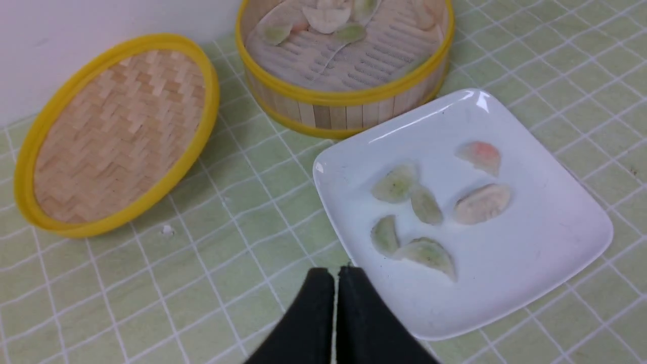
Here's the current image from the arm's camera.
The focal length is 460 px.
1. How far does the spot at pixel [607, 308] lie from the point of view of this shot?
Its depth is about 0.414 m.
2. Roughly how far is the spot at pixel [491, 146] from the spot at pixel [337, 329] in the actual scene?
It's about 0.445 m.
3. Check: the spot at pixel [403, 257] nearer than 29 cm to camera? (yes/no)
No
